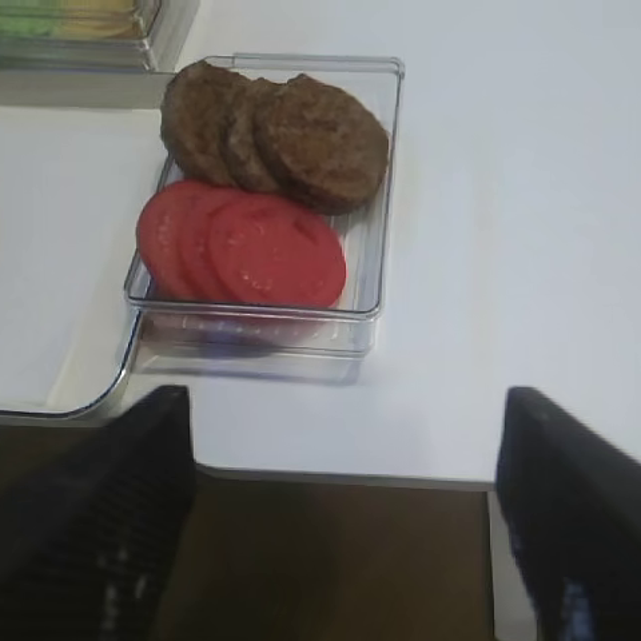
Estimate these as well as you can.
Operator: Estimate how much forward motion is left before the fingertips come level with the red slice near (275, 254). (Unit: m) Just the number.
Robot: 0.247
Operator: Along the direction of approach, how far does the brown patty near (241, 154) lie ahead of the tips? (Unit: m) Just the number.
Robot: 0.282
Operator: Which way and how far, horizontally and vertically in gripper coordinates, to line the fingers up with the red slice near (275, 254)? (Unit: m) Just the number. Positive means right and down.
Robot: (-0.040, 0.043)
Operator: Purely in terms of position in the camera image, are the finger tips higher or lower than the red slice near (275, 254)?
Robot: lower
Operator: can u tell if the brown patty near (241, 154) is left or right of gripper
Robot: left
